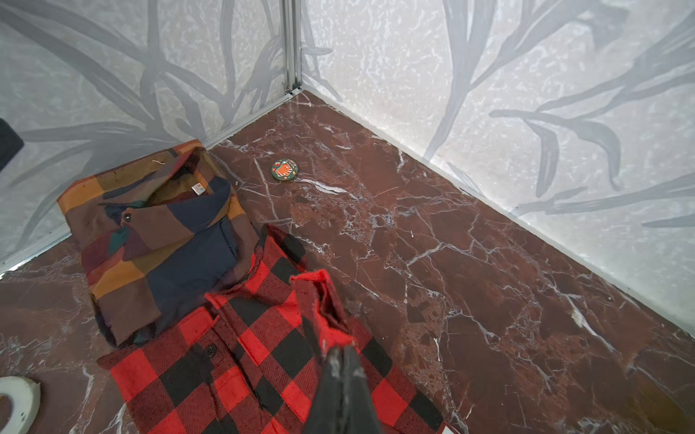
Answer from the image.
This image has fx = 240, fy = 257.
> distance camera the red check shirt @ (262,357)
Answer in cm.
29.2 cm.
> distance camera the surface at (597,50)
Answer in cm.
30.6 cm.
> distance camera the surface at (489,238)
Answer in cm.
43.9 cm.
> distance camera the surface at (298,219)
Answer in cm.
41.9 cm.
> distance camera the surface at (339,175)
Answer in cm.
47.6 cm.
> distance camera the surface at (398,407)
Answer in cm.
28.9 cm.
